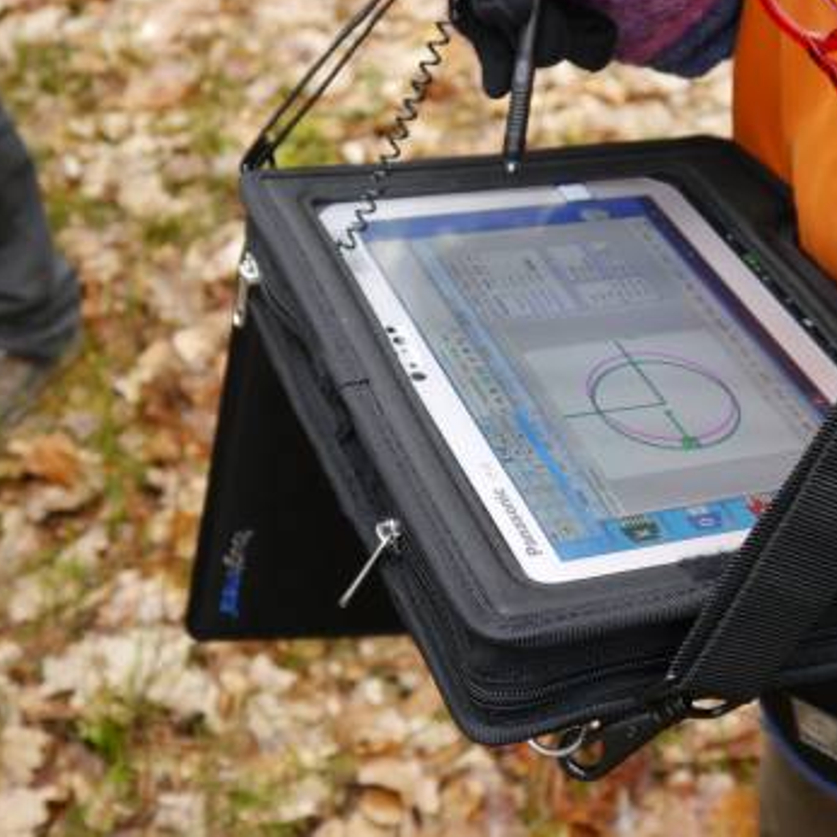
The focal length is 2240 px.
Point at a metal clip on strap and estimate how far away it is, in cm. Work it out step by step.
Location: (628, 736)
Opposite edges: (560, 763), (741, 703)
Size in the image = √((741 - 560)² + (763 - 703)²) = 191 px
Real size ≈ 7.3 cm
Depth = focal length × real size / size in the image = 2240 × 7.3 / 191 = 85.6 cm
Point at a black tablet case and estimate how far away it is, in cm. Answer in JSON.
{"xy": [449, 551], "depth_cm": 81.4}
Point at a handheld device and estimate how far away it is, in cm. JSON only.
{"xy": [599, 367], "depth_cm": 90.6}
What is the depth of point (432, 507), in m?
0.826
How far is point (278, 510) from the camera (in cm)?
109.2
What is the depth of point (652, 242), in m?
0.986
